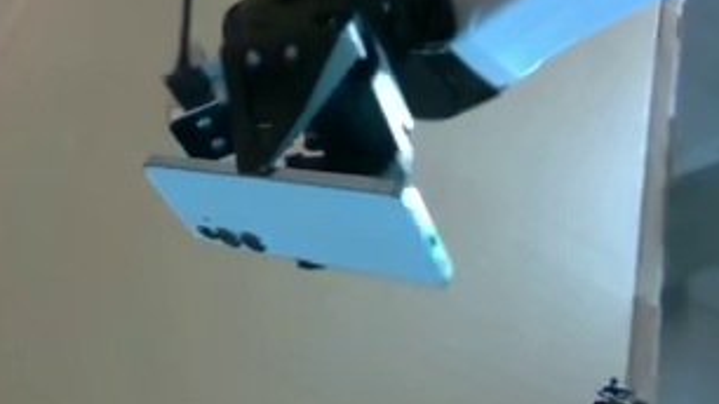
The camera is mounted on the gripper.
(1) How far would I have to move to get from the spot at pixel (363,205) to the spot at pixel (659,95) in a straight line? Measure in centimeters. Round it.
Solution: ~88 centimeters
(2) Work out how far the spot at pixel (363,205) is from the camera's viewpoint. Measure in centimeters. Round it.
Solution: ~33 centimeters
(3) How far is it from the spot at pixel (609,38) over to the spot at pixel (694,294)? Measure in centimeters. Round it.
Solution: ~176 centimeters
